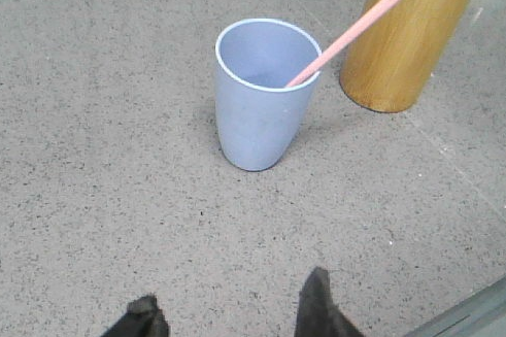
[request] Which way across the photo must the blue cup at (260, 53) be dragged so that it reaches the yellow-brown bamboo cylinder at (391, 61)? Choose right or left.
A. right B. left
[reply] A
[request] Does the blue cup at (260, 53) span more than 6 in in width?
A. Yes B. No
[reply] B
[request] What camera-frame translation would place the blue cup at (260, 53) exactly where the pale pink chopstick at (322, 58) is (left/right, up/down, forward/back)?
A. 1.6 in left, 0.8 in up and 2.1 in back B. 1.6 in right, 0.8 in down and 2.1 in back C. 1.6 in right, 0.8 in up and 2.1 in back D. 1.6 in left, 0.8 in down and 2.1 in back
[reply] B
